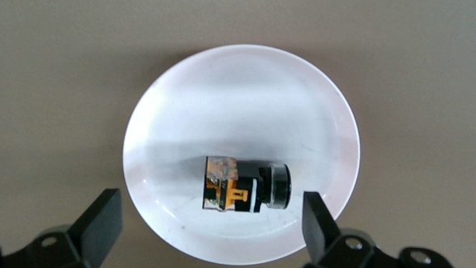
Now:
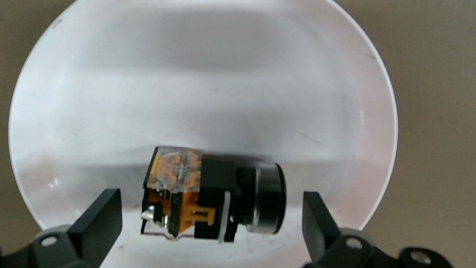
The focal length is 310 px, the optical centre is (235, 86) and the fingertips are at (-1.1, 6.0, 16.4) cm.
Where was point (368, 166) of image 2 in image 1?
[343, 166]
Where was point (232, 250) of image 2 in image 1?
[258, 218]
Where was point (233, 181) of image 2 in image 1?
[257, 173]
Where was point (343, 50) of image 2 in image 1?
[321, 90]
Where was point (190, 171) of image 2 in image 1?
[230, 169]
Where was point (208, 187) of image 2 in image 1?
[243, 177]
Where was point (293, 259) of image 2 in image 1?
[294, 237]
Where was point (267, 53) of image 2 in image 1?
[274, 93]
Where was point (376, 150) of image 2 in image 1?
[347, 154]
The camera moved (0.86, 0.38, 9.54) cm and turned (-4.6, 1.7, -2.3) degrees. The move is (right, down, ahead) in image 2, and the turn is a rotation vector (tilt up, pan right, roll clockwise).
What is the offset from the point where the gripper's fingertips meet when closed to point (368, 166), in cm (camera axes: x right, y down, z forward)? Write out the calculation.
In image 1: (343, 166)
Lens distortion: small
Without the rotation = (343, 166) rotated by (4.6, -1.7, 2.3) degrees = (328, 143)
Shift in x = 328 - 368 = -40 px
Pixels from centre = 328 - 235 = 93 px
Depth = (focal length * move right - pixels from centre * move ahead) / shift = (310 * 0.86 - 93 * 9.54) / (-40) = (266.6 - 887.22) / (-40) = -620.62 / (-40) = 15.5 cm
Right of the camera = (x - centre x) * depth / focal length = (368 - 235) * 15.5 / 310 = 6.7 cm
Down from the camera = (y - centre y) * depth / focal length = (166 - 86) * 15.5 / 310 = 4.0 cm
From the fingertips = (right, down, depth) - fingertips = (6.7, 4.0, 15.5) - (-1.1, 6.0, 16.4) = (7.8, -2.0, -0.9) cm
If I closed now, would that point be between the fingertips? no
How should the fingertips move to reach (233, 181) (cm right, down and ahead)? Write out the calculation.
In image 1: (257, 173)
Lens distortion: small
Without the rotation = (257, 173) rotated by (4.6, -1.7, 2.3) degrees = (244, 147)
Shift in y = 147 - 181 = -34 px
Pixels from centre = 147 - 86 = 61 px
Depth = (focal length * move down - pixels from centre * move ahead) / shift = (310 * 0.38 - 61 * 9.54) / (-34) = (117.8 - 581.94) / (-34) = -464.14 / (-34) = 13.7 cm
Right of the camera = (x - centre x) * depth / focal length = (233 - 235) * 13.7 / 310 = -0.1 cm
Down from the camera = (y - centre y) * depth / focal length = (181 - 86) * 13.7 / 310 = 4.2 cm
From the fingertips = (right, down, depth) - fingertips = (-0.1, 4.2, 13.7) - (-1.1, 6.0, 16.4) = (1.0, -1.8, -2.7) cm
If I closed now, would that point be between the fingertips? no
